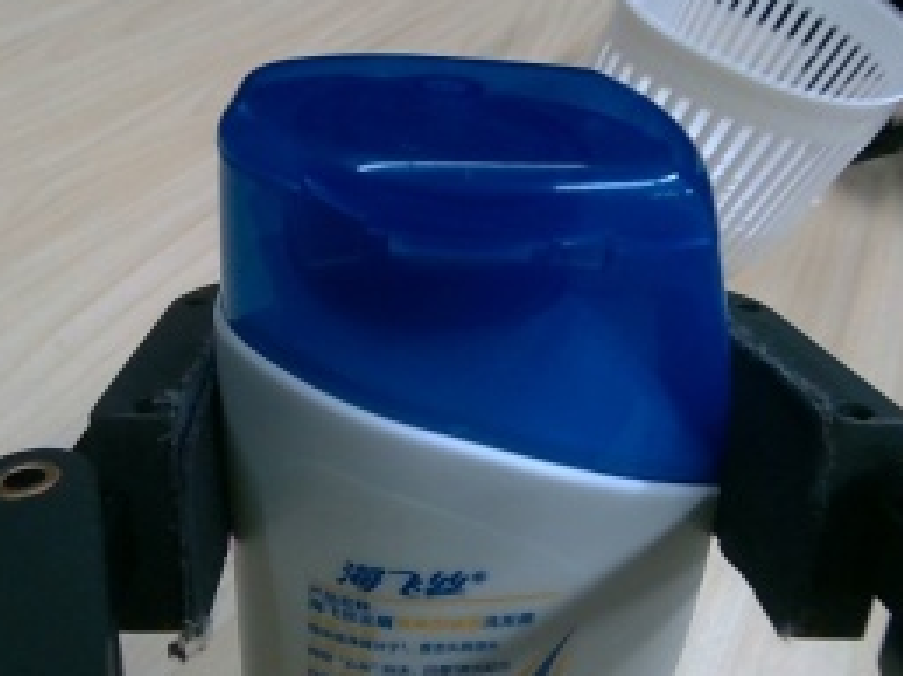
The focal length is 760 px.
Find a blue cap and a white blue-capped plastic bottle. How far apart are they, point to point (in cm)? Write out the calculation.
Blue cap: at (470, 243), depth ≈ 6.5 cm
White blue-capped plastic bottle: at (474, 341), depth ≈ 6.7 cm
Offset across the image ≈ 0.9 cm
Depth offset = 6.7 − 6.5 = 0.2 cm
Straight-line distance = √(offset across the image² + depth offset²) = √(0.9² + 0.2²) = 0.9 cm
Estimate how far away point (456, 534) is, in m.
0.072
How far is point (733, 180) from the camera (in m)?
0.295
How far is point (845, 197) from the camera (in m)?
0.420
